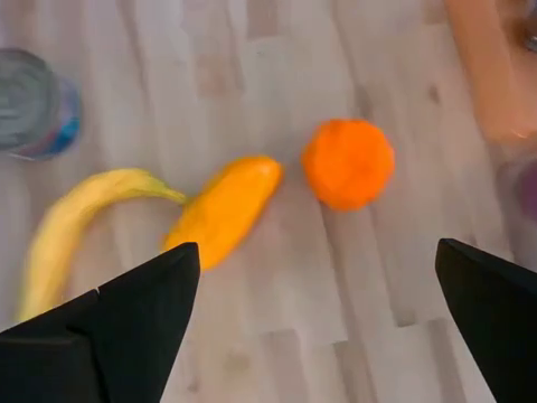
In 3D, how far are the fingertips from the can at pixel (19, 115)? 30 centimetres
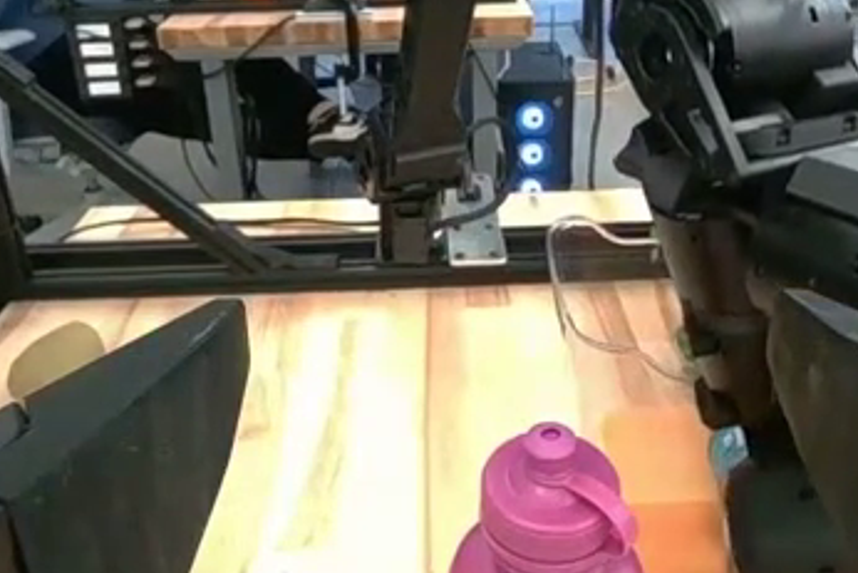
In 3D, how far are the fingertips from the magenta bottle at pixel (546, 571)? 18 centimetres
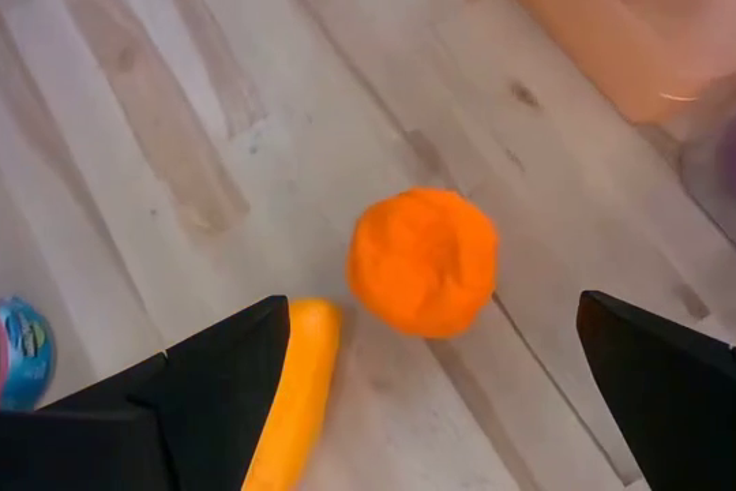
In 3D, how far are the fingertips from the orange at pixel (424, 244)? 9 centimetres
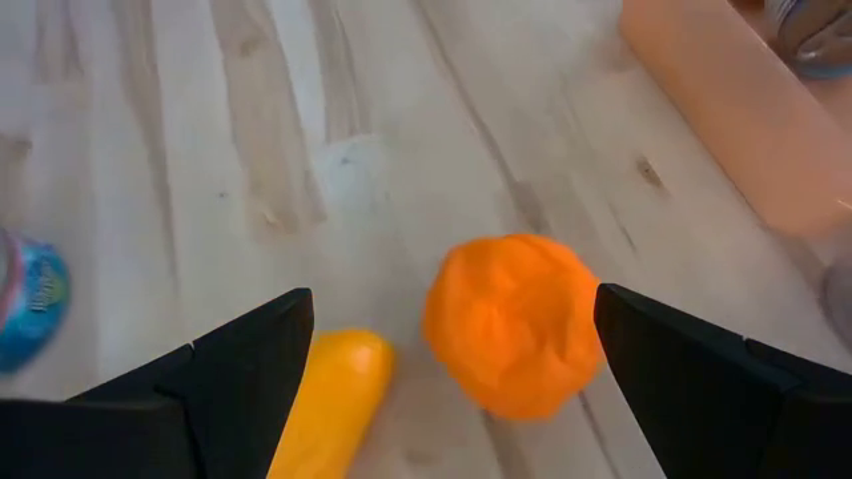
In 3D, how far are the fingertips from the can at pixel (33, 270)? 24 centimetres
